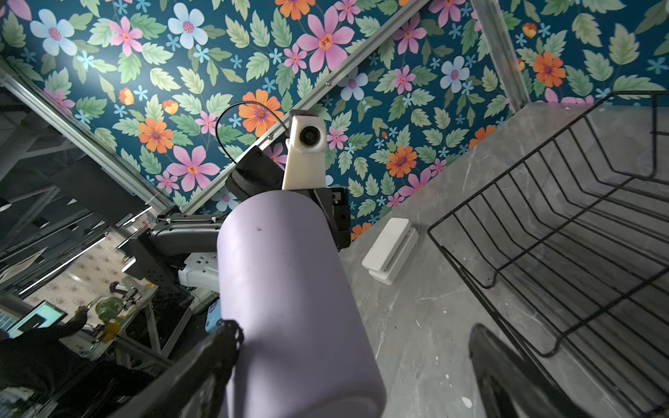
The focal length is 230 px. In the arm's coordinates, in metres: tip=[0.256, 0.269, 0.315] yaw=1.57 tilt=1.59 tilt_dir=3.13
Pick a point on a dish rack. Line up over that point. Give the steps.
Dish rack: pixel (561, 234)
Going straight down, the gripper lands at: (355, 342)
Offset right in the image ≈ 0.207 m
Offset up in the image ≈ 0.242 m
Image right, in the arm's axes = (cos(yaw), sin(yaw)) = (cos(1.57), sin(1.57)) = (0.001, 1.000)
Image up, in the arm's axes = (-sin(yaw), cos(yaw)) = (-1.000, 0.001)
Move = offset right · image right + offset up · image up = 0.207 · (0.001, 1.000) + 0.242 · (-1.000, 0.001) = (-0.242, 0.207) m
Goal = tip + move = (0.256, 0.269) + (-0.242, 0.207) = (0.014, 0.476) m
Length of the move = √((-0.242)² + 0.207²) = 0.318 m
Lined up already (within 0.02 m)? 0.318 ≥ 0.02, so no
